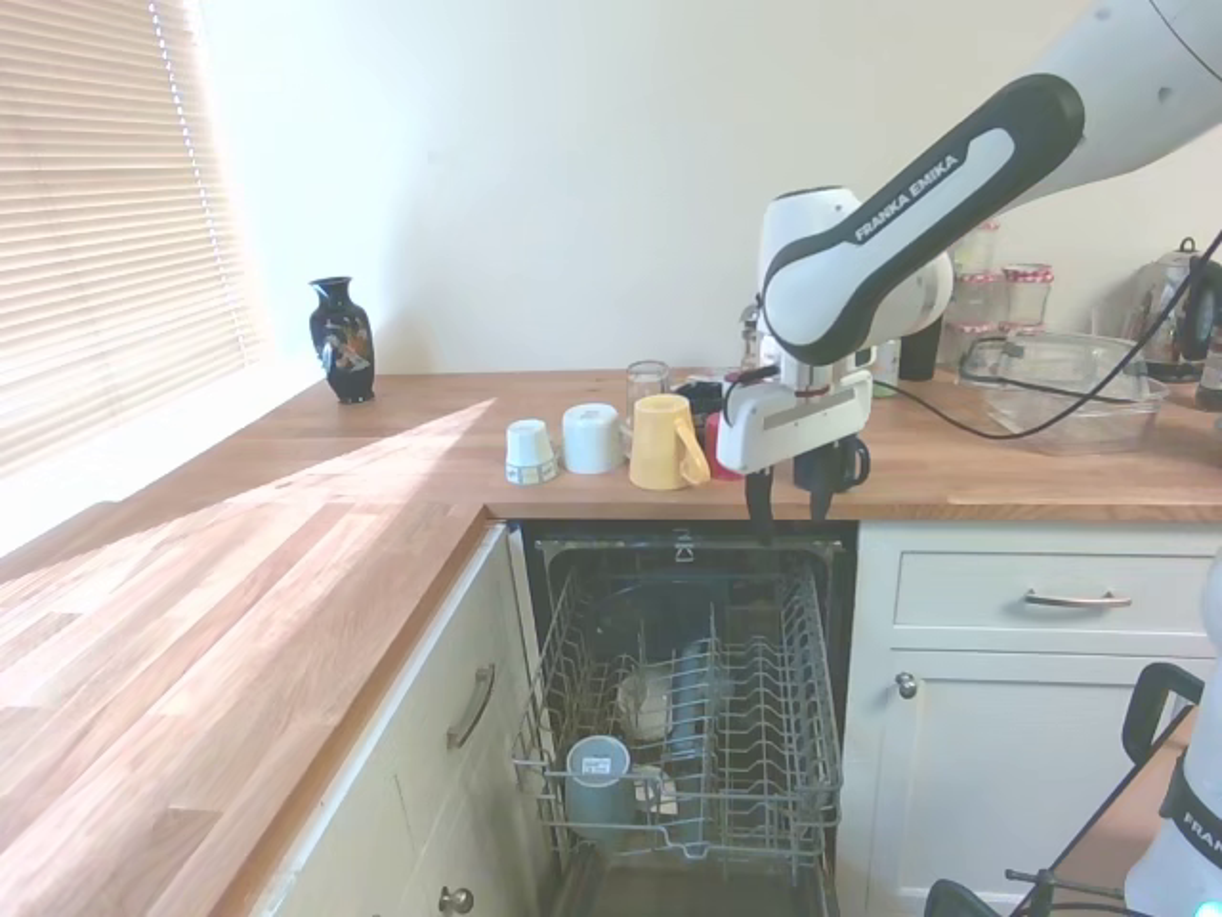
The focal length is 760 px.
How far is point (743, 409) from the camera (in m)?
0.712
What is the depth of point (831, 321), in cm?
57.7
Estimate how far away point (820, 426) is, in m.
0.782
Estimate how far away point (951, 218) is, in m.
0.506
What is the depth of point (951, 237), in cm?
51.4
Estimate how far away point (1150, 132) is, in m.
0.459
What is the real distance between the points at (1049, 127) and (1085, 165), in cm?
3.9
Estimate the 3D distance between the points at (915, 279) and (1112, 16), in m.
0.208
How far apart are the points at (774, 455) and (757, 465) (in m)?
0.023
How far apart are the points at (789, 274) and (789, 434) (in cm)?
20.8
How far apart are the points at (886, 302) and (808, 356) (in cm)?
7.0
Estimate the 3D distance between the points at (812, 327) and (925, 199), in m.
0.118
